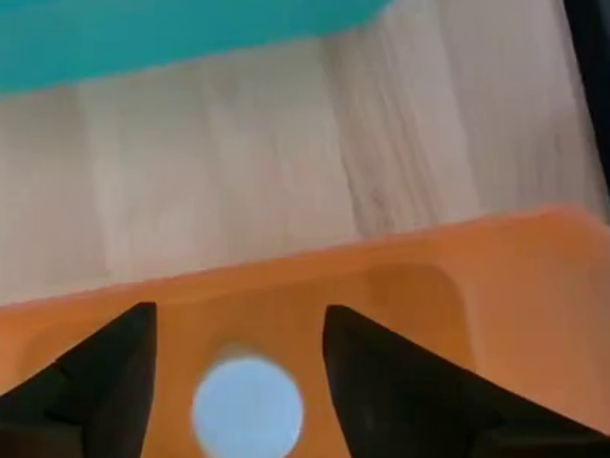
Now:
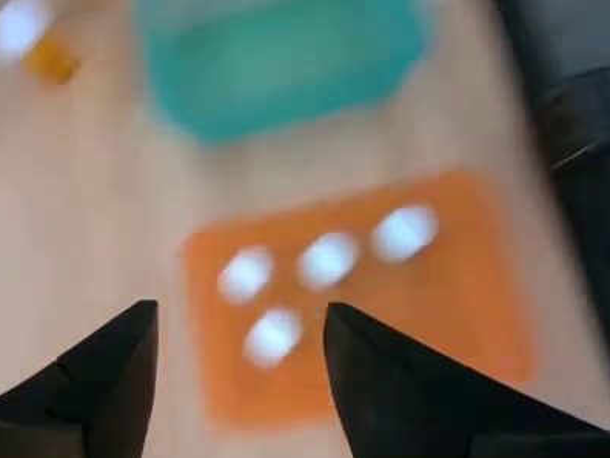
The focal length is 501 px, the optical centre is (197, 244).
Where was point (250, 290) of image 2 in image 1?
hidden
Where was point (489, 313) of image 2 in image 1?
hidden
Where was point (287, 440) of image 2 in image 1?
out of view
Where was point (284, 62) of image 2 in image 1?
out of view
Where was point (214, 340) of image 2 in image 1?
out of view
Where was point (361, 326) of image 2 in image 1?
on the gripper
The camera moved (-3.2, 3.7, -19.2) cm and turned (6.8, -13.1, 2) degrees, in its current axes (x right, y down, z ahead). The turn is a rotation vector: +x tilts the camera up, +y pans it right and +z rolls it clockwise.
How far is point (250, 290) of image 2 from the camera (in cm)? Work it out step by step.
In image 1: hidden, so can't triangulate
Estimated depth ≈ 37.3 cm
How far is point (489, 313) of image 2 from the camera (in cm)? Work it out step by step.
In image 1: hidden, so can't triangulate
Estimated depth ≈ 32.9 cm
